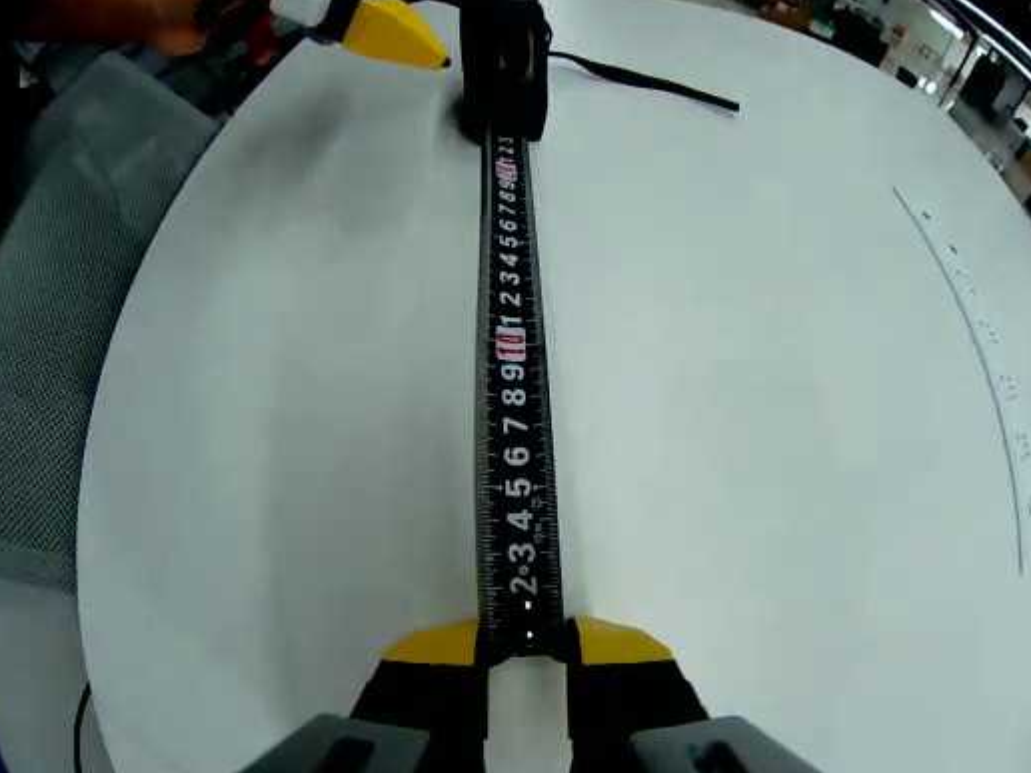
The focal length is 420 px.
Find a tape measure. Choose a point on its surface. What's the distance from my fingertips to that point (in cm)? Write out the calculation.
Where the fingertips would meet: at (544, 614), depth ≈ 12.5 cm
Tape measure: at (518, 552), depth ≈ 11.4 cm
Ahead = object depth - fingertip depth = 11.4 - 12.5 = -1.1 cm
Right of the fingertips ≈ -0.8 cm
Down from the fingertips ≈ -2.5 cm
Straight-line distance = sqrt(ahead^2 + right^2 + down^2) = sqrt((-1.1)^2 + (-0.8)^2 + (-2.5)^2) = 2.8 cm
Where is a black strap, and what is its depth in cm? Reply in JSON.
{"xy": [612, 72], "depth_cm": 21.8}
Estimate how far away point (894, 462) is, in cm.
13.5
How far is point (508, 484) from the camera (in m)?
0.121
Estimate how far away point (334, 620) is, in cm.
12.4
